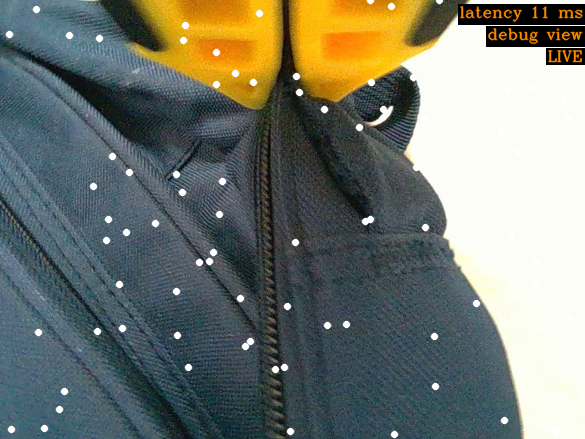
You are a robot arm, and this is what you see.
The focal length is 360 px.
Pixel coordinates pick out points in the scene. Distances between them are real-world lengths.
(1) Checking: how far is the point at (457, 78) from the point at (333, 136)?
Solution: 9.1 centimetres
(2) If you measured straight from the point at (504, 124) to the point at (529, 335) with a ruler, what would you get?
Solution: 7.4 centimetres
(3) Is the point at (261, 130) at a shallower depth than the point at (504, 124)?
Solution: Yes
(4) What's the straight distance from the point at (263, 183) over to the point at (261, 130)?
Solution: 1.4 centimetres
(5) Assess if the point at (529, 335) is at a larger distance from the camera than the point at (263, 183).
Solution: Yes
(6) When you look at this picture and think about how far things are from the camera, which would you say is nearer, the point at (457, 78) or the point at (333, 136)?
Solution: The point at (333, 136)
